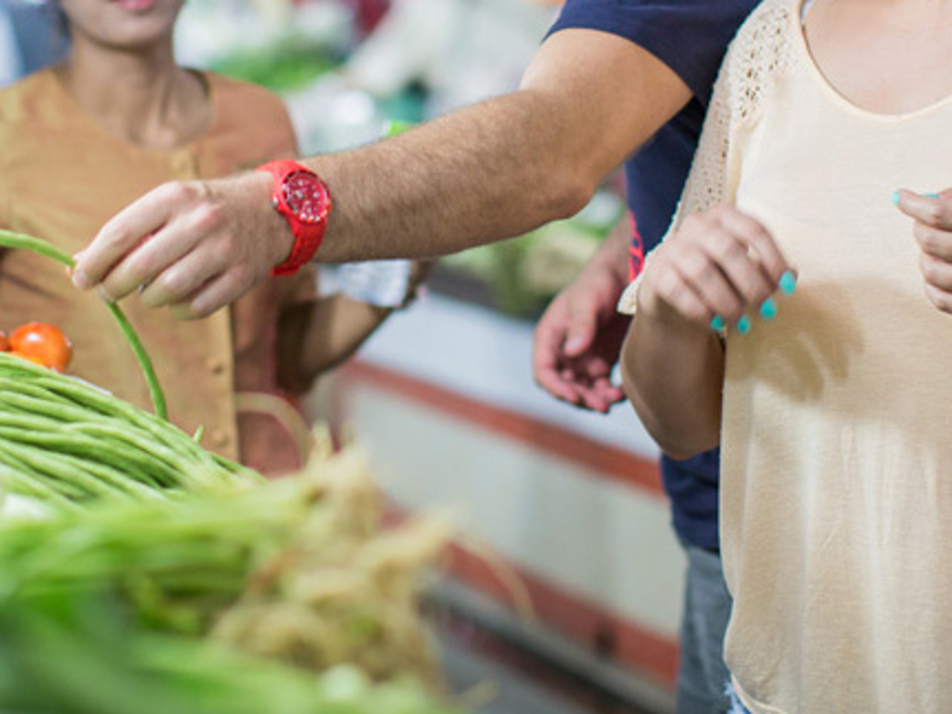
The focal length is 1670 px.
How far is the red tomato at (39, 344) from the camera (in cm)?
189.2
